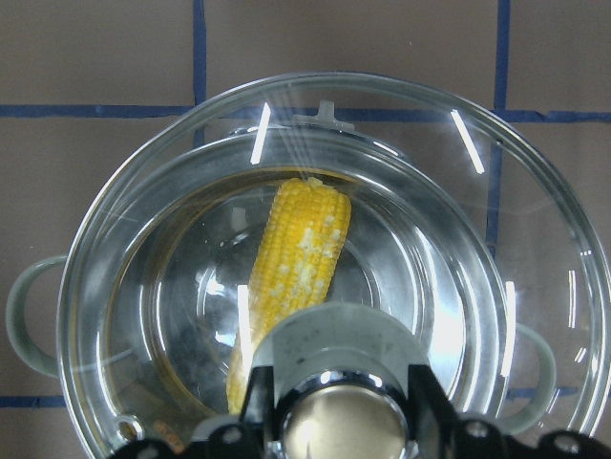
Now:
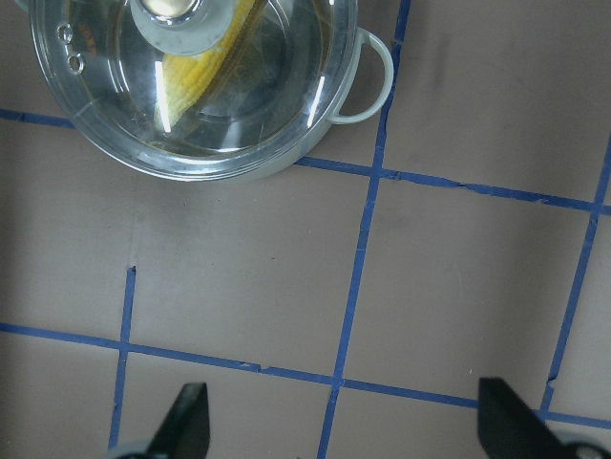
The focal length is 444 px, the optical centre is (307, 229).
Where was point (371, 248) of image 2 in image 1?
out of view
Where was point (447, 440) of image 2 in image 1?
out of view
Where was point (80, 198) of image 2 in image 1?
out of view
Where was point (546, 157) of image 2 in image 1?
out of view
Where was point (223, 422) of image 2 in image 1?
out of view
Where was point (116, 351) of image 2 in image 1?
out of view
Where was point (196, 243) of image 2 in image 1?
out of view
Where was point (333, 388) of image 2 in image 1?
out of view
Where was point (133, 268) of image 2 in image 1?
out of view
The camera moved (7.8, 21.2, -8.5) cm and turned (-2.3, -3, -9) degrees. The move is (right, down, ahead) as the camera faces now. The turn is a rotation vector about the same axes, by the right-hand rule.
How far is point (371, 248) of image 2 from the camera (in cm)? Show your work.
Same point in image 1: out of view, so can't triangulate
Depth: about 47.8 cm
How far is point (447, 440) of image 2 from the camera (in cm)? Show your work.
Same point in image 1: out of view, so can't triangulate
Depth: about 50.7 cm
